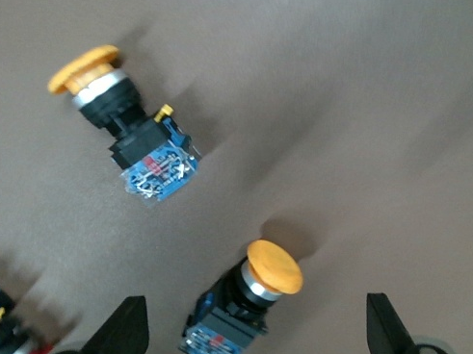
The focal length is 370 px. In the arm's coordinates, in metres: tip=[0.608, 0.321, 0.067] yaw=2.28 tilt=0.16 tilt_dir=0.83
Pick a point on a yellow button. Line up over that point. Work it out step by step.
Yellow button: pixel (274, 265)
Going straight down, the gripper lands at: (259, 249)
Gap right in the picture ≈ 0.008 m
Gap up in the picture ≈ -0.009 m
Picture right, in the arm's axes = (cos(yaw), sin(yaw)) = (cos(2.28), sin(2.28)) = (-0.651, 0.759)
Picture up, in the arm's axes = (-sin(yaw), cos(yaw)) = (-0.759, -0.651)
Move = gap right × picture right + gap up × picture up = 0.008 × (-0.651, 0.759) + (-0.009) × (-0.759, -0.651) = (0.002, 0.012) m
New position = tip + move = (0.608, 0.321) + (0.002, 0.012) = (0.610, 0.333) m
Length of the move = √(0.002² + 0.012²) = 0.012 m
Already lined up (within 0.02 m)? 0.012 < 0.02, so yes
